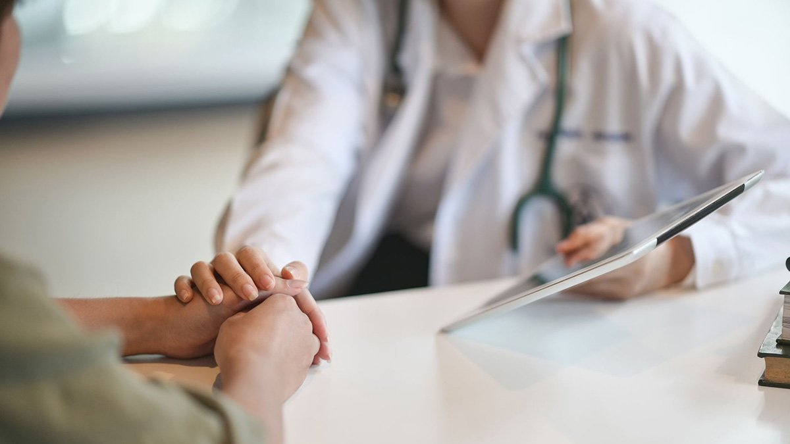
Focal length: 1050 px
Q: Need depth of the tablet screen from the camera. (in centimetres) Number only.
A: 70.9
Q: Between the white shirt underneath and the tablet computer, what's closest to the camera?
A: tablet computer
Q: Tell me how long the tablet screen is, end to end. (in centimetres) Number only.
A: 19.2
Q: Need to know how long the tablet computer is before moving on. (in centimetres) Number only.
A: 22.0
